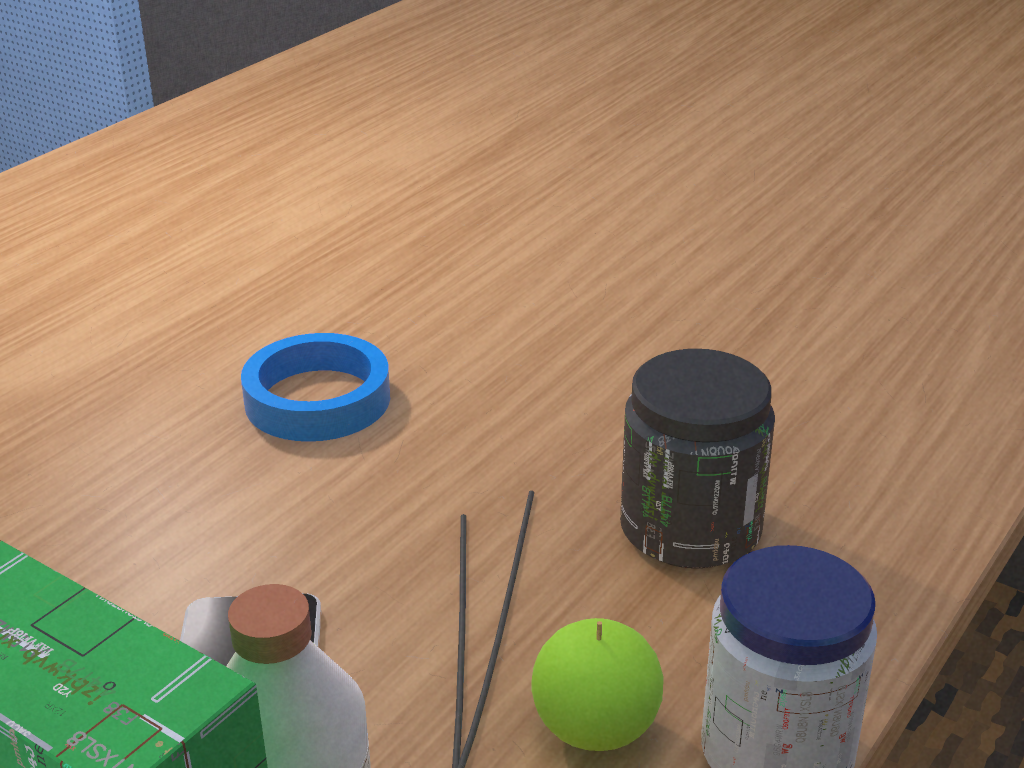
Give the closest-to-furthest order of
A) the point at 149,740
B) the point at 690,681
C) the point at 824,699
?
the point at 149,740, the point at 824,699, the point at 690,681

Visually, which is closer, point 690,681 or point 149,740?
point 149,740

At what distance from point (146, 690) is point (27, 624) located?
0.056 meters

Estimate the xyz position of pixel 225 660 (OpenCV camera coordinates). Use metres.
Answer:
(-0.152, 0.146, 0.765)

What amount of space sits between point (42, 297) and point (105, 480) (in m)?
0.259

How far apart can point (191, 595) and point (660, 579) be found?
26.8 centimetres

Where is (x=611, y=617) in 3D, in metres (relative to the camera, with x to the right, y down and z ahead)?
(0.055, 0.130, 0.804)

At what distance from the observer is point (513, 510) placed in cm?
88.6

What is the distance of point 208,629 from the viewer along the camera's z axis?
2.577 feet

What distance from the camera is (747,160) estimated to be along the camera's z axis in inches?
52.04

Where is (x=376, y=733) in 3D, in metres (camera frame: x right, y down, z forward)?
(-0.069, 0.177, 0.732)

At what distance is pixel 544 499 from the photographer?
0.895 metres

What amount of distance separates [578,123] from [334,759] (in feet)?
3.091

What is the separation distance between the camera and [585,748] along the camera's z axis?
70.4 cm

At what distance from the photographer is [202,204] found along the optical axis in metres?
1.251

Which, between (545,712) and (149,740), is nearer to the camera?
(149,740)

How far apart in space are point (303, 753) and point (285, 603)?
57 millimetres

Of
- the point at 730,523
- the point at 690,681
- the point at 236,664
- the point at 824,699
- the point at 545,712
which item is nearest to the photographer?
the point at 236,664

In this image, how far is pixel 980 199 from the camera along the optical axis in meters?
1.250

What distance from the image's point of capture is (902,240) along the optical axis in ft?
3.891

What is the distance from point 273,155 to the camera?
1.338 metres

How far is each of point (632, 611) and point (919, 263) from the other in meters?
0.484
